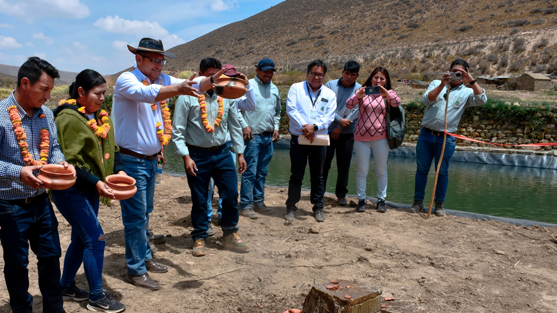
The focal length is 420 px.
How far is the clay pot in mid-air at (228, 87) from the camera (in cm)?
288.5
